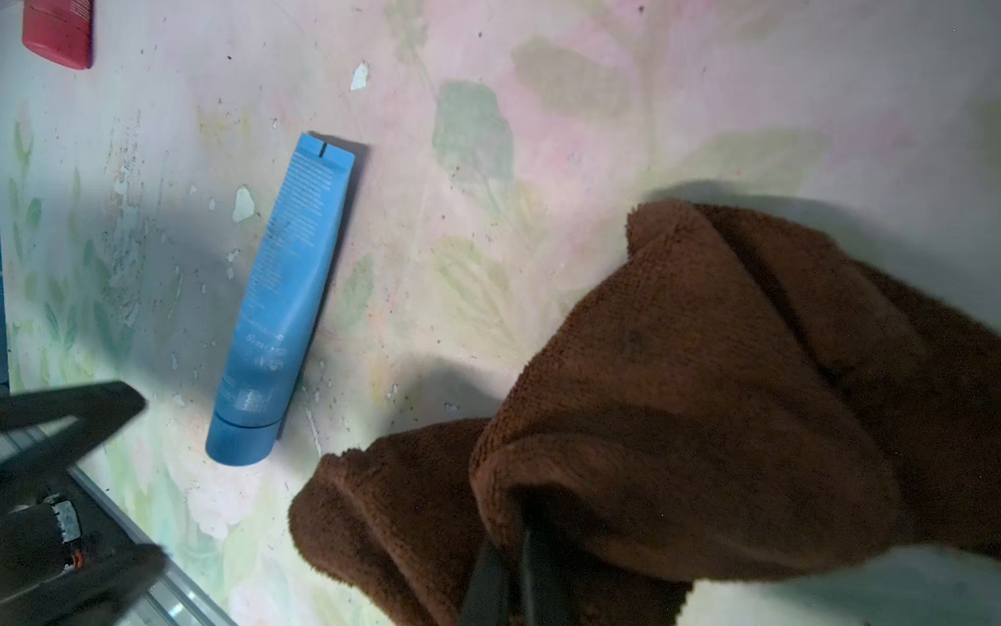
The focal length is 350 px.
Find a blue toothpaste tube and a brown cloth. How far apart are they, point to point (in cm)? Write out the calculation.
Blue toothpaste tube: at (279, 307), depth ≈ 16.3 cm
Brown cloth: at (756, 361), depth ≈ 7.6 cm
Gap in the image plane ≈ 15.9 cm
Depth gap = 16.3 − 7.6 = 8.7 cm
Total distance = √(gap in the image plane² + depth gap²) = √(15.9² + 8.7²) = 18.1 cm
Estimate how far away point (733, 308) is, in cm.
7.9
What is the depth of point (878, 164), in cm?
8.5
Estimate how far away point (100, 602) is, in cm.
10.2
